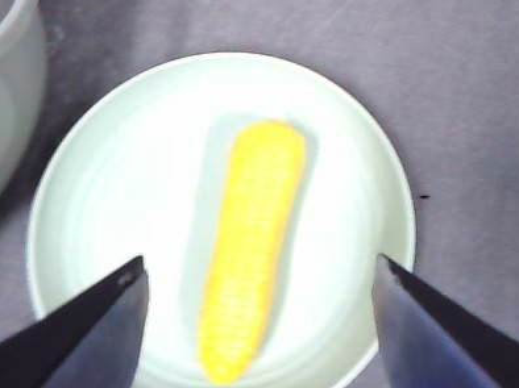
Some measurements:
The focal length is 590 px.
If I pad the canvas so the plate at <129, 187> ends up centred, which side needs no padding, left or right?
Answer:
right
Sliding the camera sideways to centre the plate at <129, 187>, which way should it move, left or right?
Answer:
left
